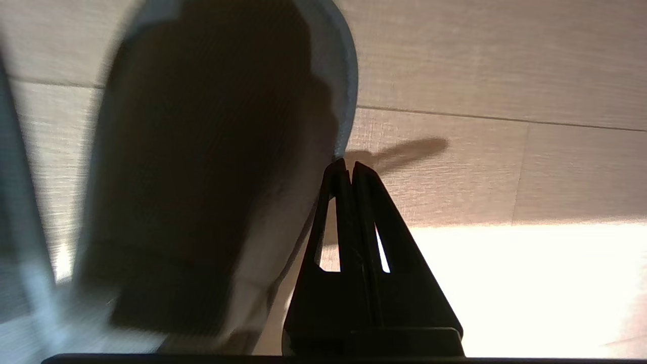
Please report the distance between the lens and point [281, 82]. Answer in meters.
Maybe 0.148 m.
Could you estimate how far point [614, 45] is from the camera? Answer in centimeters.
Looks like 22.5 cm.
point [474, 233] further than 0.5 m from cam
no
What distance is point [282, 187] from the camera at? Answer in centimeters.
I'd say 16.2 cm.
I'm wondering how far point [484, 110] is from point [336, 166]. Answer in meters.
0.106 m or so.
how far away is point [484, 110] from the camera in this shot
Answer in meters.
Somewhere near 0.198 m.
